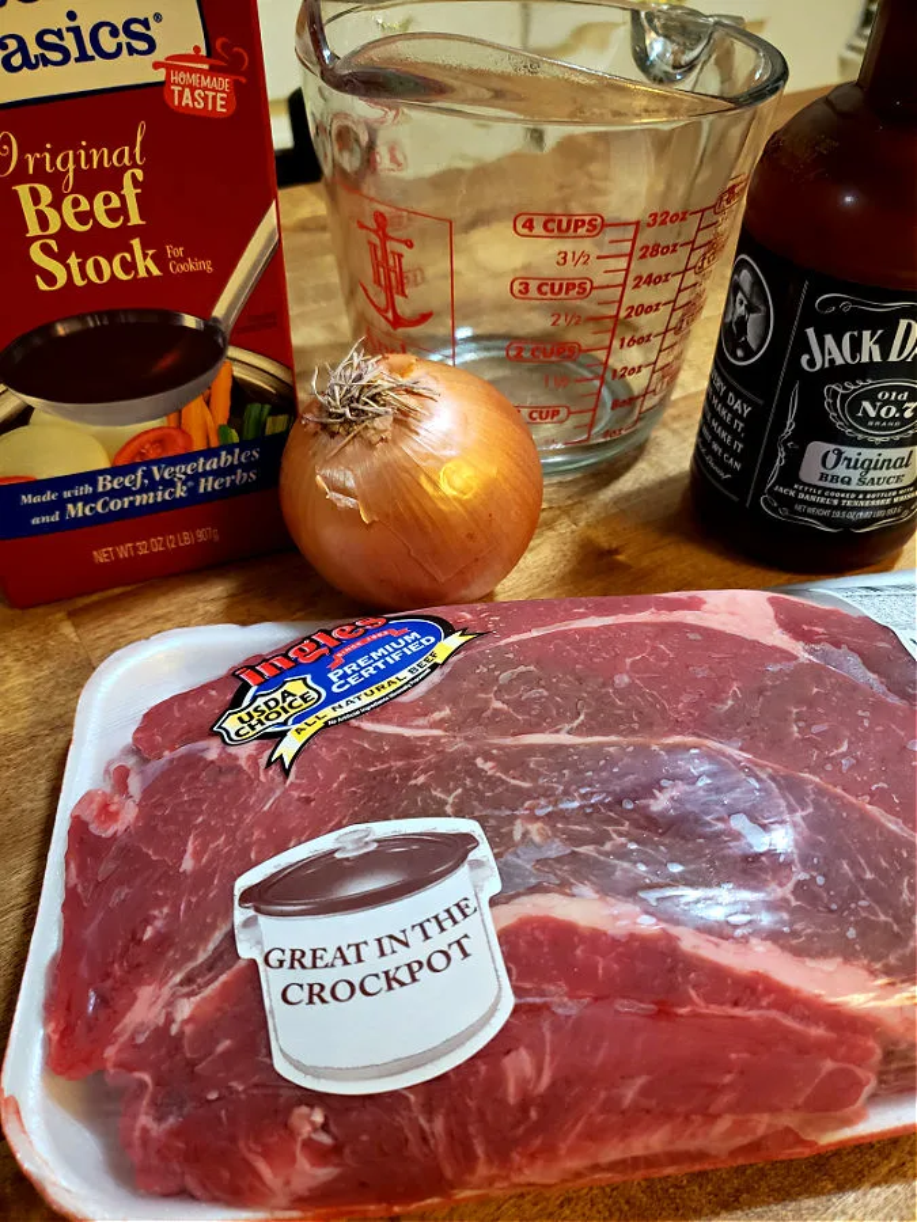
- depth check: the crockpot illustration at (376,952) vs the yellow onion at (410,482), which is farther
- The yellow onion
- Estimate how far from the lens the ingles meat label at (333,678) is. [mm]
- 391 millimetres
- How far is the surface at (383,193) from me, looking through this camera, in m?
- 0.471 metres
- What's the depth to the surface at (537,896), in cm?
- 33.9 centimetres
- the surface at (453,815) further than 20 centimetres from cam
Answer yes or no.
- Yes
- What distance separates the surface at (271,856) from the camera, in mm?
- 352 millimetres
